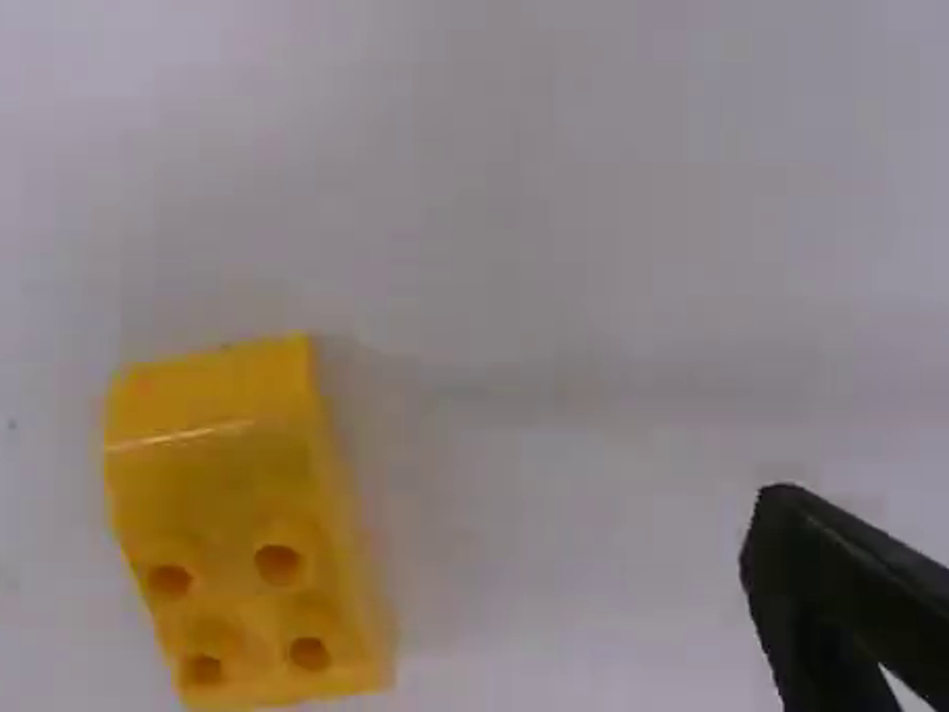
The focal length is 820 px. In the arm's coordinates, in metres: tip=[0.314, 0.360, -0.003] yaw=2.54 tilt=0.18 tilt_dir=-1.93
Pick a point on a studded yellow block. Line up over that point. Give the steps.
Studded yellow block: at (232, 509)
Spot straight below the gripper: (371, 410)
Error right in the picture: about -0.018 m
Error up in the picture: about -0.004 m
Picture right, in the arm's axes = (cos(yaw), sin(yaw)) = (cos(2.54), sin(2.54)) = (-0.824, 0.566)
Picture up, in the arm's axes = (-sin(yaw), cos(yaw)) = (-0.566, -0.824)
Move = error right * picture right + error up * picture up = -0.018 * (-0.824, 0.566) + (-0.004) * (-0.566, -0.824) = (0.017, -0.007) m
New position = tip + move = (0.314, 0.360) + (0.017, -0.007) = (0.331, 0.353) m
Distance to move = sqrt(0.017^2 + (-0.007)^2) = 0.018 m
Lined up before the move (within 0.02 m)? 0.018 < 0.02, so yes
